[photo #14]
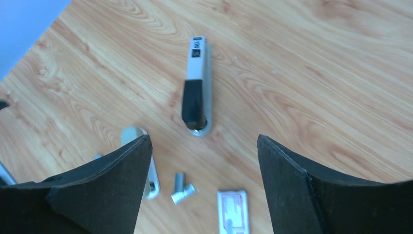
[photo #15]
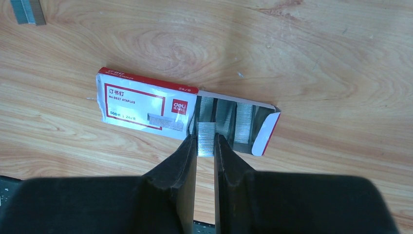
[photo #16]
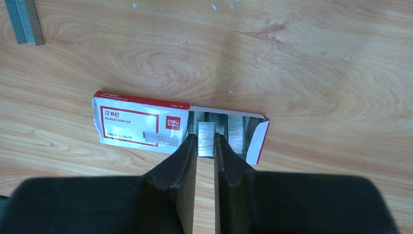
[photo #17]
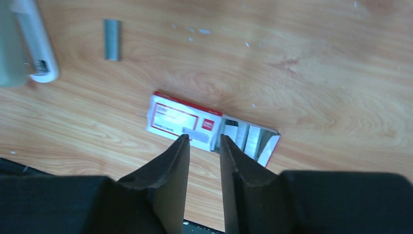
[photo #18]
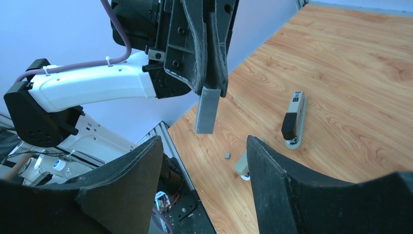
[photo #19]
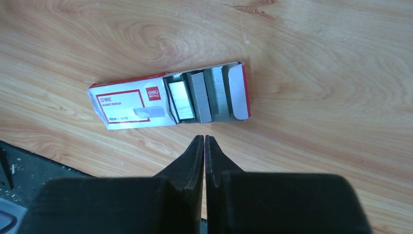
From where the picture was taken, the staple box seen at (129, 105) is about 6.3 inches away.
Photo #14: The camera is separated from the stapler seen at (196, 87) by 11.0 inches.
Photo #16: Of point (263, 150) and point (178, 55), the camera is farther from point (263, 150).
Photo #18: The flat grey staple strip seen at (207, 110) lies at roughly 5.6 inches from the camera.
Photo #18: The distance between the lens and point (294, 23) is 29.3 inches.
